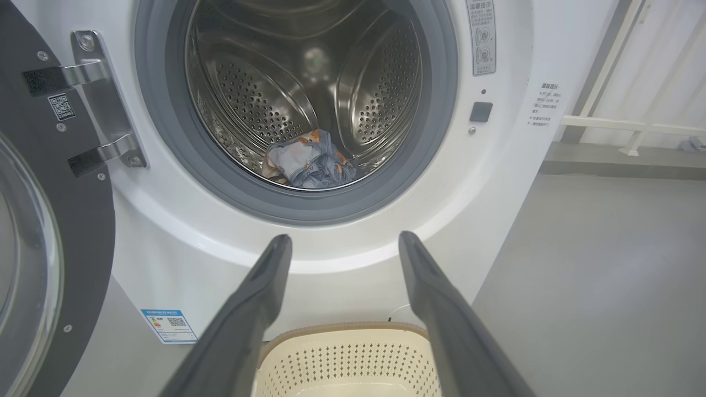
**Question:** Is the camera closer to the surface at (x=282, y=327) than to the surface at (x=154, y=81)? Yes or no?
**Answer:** No.

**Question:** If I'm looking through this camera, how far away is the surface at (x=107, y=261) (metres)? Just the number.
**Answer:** 0.27

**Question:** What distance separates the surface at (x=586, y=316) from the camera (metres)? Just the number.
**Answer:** 0.58

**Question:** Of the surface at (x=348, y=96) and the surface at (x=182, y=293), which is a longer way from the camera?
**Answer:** surface at (x=348, y=96)

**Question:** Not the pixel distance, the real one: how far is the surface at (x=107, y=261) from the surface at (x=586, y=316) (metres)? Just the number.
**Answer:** 0.86

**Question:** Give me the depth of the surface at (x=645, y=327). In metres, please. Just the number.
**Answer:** 0.55

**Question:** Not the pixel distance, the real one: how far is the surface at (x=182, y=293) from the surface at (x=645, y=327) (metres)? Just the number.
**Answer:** 0.92

